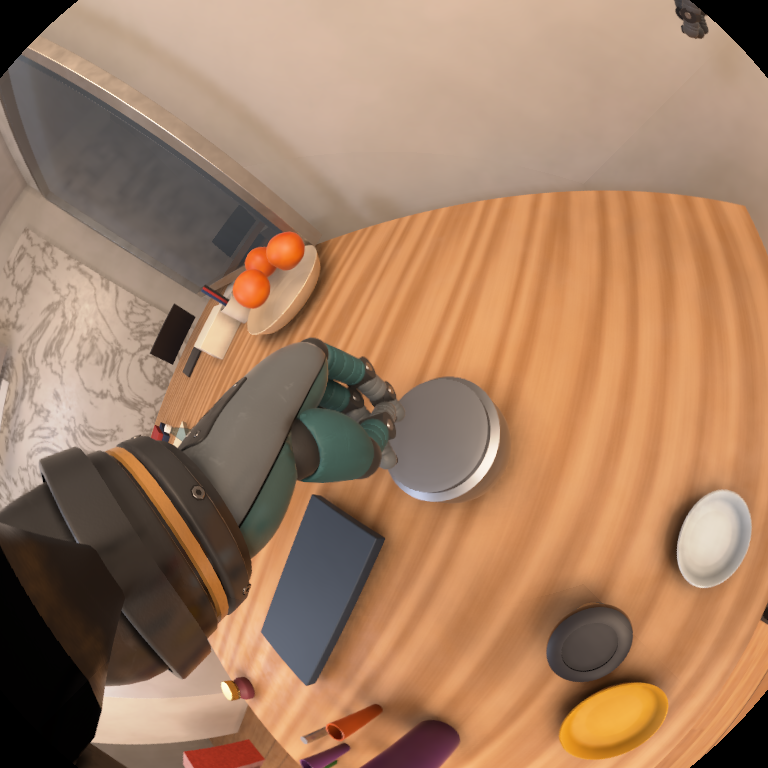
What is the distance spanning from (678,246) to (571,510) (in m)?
0.335

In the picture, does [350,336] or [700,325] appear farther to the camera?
[350,336]

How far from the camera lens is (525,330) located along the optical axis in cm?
30.2

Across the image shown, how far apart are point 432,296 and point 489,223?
160 millimetres

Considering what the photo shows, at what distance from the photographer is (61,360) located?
1316mm

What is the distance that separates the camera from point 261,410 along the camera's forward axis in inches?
3.47

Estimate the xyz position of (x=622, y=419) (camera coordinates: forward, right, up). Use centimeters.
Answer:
(20.6, 21.6, -3.2)

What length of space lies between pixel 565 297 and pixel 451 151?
0.394m

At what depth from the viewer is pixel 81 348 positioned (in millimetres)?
1448

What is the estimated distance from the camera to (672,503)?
0.149 m

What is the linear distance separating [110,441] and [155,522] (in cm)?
285.1

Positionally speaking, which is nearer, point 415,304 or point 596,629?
point 596,629

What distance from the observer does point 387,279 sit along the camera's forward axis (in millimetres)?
489

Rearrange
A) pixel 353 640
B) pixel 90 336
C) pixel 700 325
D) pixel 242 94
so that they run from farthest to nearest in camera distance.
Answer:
pixel 90 336 > pixel 242 94 > pixel 353 640 > pixel 700 325

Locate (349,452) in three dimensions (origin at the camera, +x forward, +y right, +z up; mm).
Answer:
(107, -13, -25)

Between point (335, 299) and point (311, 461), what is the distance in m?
0.512

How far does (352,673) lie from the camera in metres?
0.240

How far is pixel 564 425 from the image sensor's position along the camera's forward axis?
24.1 centimetres

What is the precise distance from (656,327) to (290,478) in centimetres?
33.9

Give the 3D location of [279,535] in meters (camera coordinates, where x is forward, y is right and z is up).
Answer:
(0.405, -0.165, -0.239)

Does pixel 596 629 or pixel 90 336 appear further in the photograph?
pixel 90 336

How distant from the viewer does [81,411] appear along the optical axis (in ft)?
4.898

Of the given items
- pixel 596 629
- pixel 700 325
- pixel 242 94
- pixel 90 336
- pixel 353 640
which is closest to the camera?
pixel 596 629
